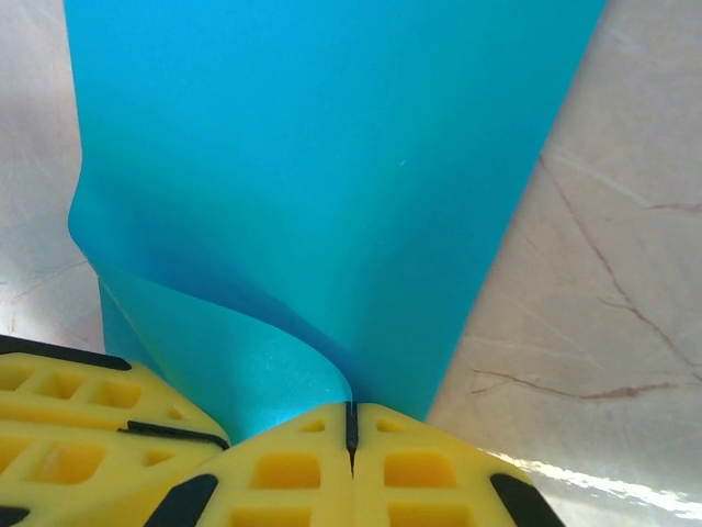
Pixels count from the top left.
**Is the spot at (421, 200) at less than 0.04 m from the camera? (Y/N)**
N.

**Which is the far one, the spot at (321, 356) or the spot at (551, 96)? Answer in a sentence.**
As for the spot at (321, 356) and the spot at (551, 96), the farther away is the spot at (321, 356).

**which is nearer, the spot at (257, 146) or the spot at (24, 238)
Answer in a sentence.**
Of the two, the spot at (257, 146) and the spot at (24, 238), the one nearest the camera is the spot at (257, 146).

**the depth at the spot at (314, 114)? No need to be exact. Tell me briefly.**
The camera depth at the spot at (314, 114) is 0.07 m.

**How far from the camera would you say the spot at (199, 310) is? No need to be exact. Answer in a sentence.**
From where the picture was taken, the spot at (199, 310) is about 0.10 m away.

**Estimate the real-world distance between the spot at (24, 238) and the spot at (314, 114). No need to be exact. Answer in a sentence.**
distance from the spot at (24, 238) to the spot at (314, 114) is roughly 0.11 m

